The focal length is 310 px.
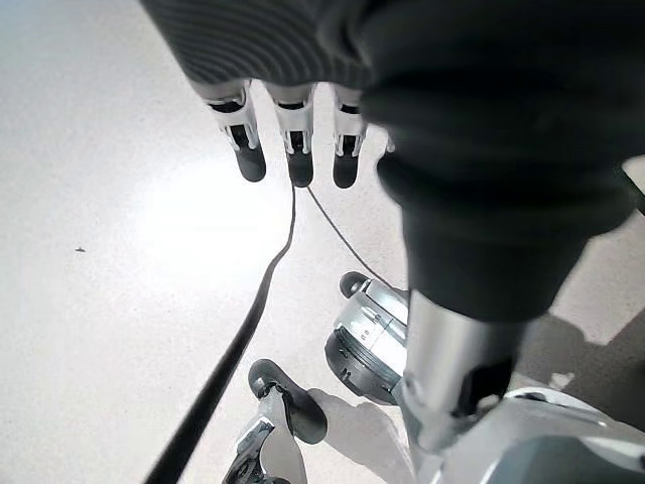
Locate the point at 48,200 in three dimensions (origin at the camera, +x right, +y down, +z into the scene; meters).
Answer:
(-0.621, -0.147, 0.716)

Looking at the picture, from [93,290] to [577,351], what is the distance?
41.73 inches

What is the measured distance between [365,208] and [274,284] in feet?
0.856

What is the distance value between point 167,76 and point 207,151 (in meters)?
0.202

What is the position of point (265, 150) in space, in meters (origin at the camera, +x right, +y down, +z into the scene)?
(-0.119, -0.256, 0.694)

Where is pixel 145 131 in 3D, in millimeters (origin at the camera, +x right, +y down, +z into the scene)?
(-393, -302, 708)

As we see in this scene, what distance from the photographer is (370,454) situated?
2.142ft

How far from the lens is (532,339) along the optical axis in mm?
665

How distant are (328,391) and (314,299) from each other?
0.650ft

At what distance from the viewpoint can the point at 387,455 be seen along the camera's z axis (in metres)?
0.650

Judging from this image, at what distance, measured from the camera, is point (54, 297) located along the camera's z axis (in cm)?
70.5

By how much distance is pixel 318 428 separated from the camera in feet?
2.089

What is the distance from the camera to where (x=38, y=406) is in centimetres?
69.1

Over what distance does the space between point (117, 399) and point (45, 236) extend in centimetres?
40.6

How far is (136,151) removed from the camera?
70.6 centimetres

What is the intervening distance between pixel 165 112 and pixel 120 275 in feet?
1.256

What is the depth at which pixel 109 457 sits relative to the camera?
0.667 m

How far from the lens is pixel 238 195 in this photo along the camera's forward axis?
0.686 meters
